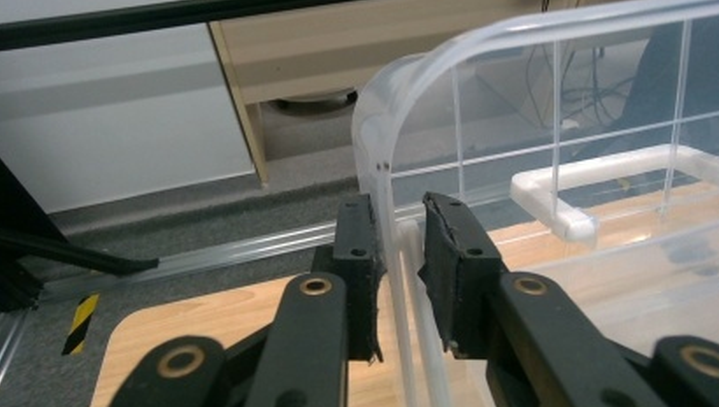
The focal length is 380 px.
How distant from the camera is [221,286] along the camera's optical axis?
110.3 cm

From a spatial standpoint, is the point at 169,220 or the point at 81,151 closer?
the point at 81,151

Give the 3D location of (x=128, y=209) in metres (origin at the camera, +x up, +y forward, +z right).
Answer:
(-0.021, 1.329, -0.813)

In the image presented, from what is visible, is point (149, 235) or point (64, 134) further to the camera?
point (149, 235)

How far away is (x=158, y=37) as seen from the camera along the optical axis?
3.333 ft

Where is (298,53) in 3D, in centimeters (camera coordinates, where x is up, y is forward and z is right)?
(45.8, 115.6, -18.4)

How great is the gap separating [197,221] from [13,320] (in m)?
0.545

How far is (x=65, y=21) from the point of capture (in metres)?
0.699

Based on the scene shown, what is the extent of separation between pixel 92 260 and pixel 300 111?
1.039 m

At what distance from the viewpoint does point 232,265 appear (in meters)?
1.159

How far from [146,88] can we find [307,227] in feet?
2.050

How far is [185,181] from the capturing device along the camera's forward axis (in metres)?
1.319

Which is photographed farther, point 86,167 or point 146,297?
point 86,167

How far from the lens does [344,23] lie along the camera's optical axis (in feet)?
3.701

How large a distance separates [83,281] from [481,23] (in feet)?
4.825

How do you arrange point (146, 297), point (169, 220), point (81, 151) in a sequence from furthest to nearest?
point (169, 220) > point (81, 151) > point (146, 297)

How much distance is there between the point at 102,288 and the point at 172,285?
0.687 ft

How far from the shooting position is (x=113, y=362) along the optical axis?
0.322 metres

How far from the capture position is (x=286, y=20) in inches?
42.89

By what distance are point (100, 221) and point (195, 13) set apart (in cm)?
94.4

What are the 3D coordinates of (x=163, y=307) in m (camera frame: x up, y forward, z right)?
(-0.099, 0.359, -0.186)

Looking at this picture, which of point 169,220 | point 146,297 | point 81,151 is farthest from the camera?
point 169,220

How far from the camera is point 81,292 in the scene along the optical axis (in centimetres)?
110.2
